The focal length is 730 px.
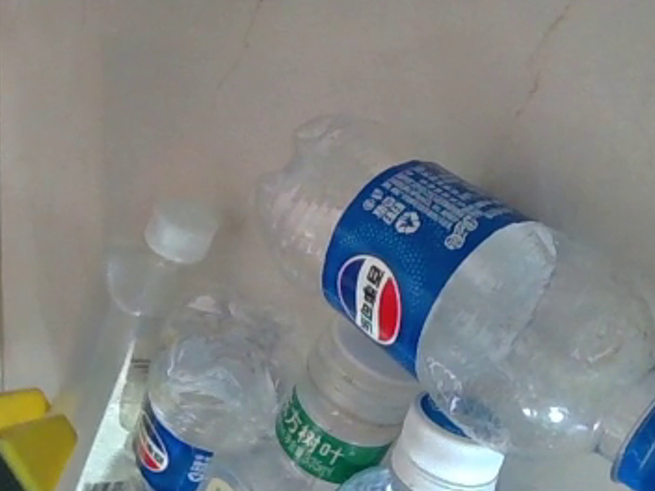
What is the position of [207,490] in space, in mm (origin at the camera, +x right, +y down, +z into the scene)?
(-45, 91, 278)

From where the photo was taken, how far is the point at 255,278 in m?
0.348

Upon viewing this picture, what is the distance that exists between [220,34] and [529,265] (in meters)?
0.235

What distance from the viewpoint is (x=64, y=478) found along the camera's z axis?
0.417 m

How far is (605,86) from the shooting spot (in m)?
0.210

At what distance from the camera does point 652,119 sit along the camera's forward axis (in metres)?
0.200

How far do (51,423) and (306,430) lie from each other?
0.431 feet

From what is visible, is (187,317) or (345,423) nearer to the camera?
(345,423)

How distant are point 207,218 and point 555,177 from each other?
0.169 meters

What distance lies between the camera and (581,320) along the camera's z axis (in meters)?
0.178

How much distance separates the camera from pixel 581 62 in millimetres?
215

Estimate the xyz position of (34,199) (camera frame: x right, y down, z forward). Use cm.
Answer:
(-23.5, -3.7, 58.3)

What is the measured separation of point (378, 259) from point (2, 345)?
0.559 meters

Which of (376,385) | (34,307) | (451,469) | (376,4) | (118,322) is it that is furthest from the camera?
(34,307)

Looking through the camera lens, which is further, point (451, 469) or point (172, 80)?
point (172, 80)

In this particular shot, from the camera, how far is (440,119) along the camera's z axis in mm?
257

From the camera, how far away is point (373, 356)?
0.765ft

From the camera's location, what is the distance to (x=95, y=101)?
18.97 inches

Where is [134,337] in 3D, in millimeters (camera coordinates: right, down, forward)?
(-90, 43, 345)

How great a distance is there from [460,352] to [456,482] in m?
0.046

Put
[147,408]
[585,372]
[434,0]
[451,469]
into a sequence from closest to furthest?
[585,372] < [451,469] < [434,0] < [147,408]

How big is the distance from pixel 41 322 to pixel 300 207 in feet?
1.381

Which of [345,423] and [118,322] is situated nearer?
[345,423]
